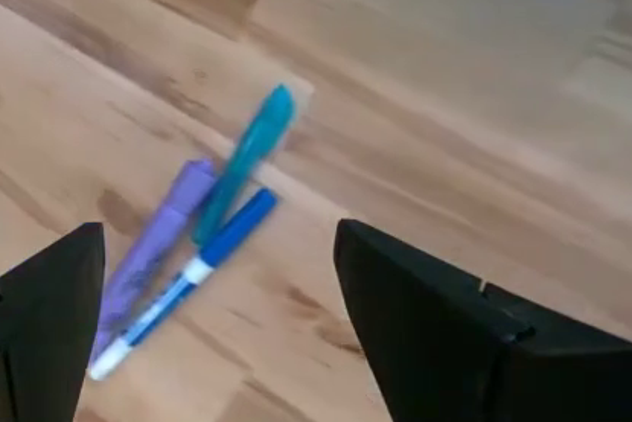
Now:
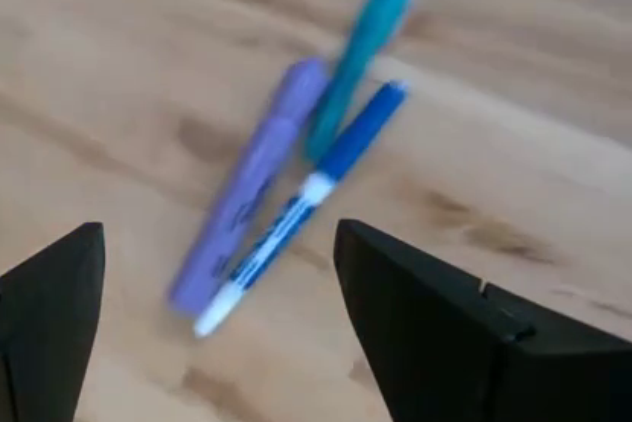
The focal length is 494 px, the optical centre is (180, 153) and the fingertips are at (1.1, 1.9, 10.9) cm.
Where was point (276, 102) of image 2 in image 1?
[172, 191]
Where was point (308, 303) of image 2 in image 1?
[182, 365]
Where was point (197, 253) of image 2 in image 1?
[99, 307]
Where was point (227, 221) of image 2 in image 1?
[123, 284]
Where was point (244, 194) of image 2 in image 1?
[139, 263]
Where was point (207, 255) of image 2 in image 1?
[103, 311]
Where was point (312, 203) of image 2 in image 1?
[192, 282]
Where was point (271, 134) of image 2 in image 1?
[164, 218]
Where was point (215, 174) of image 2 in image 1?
[124, 241]
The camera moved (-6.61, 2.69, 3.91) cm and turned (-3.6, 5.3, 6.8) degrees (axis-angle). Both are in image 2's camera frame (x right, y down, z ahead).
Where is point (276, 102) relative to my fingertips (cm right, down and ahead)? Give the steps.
Match in image 1: (172, 191)
Lens distortion: small
Without the rotation = (172, 191) rotated by (3.6, -5.3, -6.8) degrees = (129, 163)
Disparity in x = 129 - 276 = -147 px
Pixels from centre = 129 - 180 = -51 px
Depth = (focal length × move right - pixels from centre × move ahead) / disparity = (494 × (-6.61) - (-51) × 3.91) / (-147) = (-3265.34 - (-199.41)) / (-147) = -3065.93 / (-147) = 20.9 cm
Right of the camera = (x - centre x) × depth / focal length = (276 - 180) × 20.9 / 494 = 4.1 cm
Down from the camera = (y - centre y) × depth / focal length = (102 - 153) × 20.9 / 494 = -2.2 cm
From the fingertips = (right, down, depth) - fingertips = (4.1, -2.2, 20.9) - (1.1, 1.9, 10.9) = (3.0, -4.1, 10.0) cm
Between the fingers? no
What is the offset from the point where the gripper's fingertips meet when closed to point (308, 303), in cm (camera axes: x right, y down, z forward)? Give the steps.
Match in image 1: (182, 365)
Lens distortion: small
Without the rotation = (182, 365) rotated by (3.6, -5.3, -6.8) degrees = (160, 331)
Disparity in x = 160 - 308 = -148 px
Pixels from centre = 160 - 180 = -20 px
Depth = (focal length × move right - pixels from centre × move ahead) / disparity = (494 × (-6.61) - (-20) × 3.91) / (-148) = (-3265.34 - (-78.2)) / (-148) = -3187.14 / (-148) = 21.5 cm
Right of the camera = (x - centre x) × depth / focal length = (308 - 180) × 21.5 / 494 = 5.6 cm
Down from the camera = (y - centre y) × depth / focal length = (303 - 153) × 21.5 / 494 = 6.5 cm
From the fingertips = (right, down, depth) - fingertips = (5.6, 6.5, 21.5) - (1.1, 1.9, 10.9) = (4.5, 4.6, 10.6) cm
Between the fingers? no
